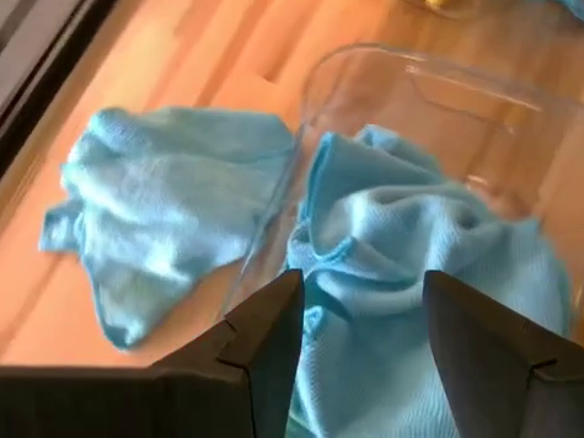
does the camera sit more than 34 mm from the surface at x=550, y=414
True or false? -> True
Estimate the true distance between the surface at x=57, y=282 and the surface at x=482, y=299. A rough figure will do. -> 346 mm
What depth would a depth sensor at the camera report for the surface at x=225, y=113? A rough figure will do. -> 320 mm
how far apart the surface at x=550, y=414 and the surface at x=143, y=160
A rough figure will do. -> 272 mm
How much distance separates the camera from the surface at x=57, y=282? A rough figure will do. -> 339 mm
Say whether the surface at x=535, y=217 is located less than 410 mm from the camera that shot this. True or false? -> True
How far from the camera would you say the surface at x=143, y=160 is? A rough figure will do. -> 278 mm
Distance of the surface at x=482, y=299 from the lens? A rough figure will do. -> 80 mm
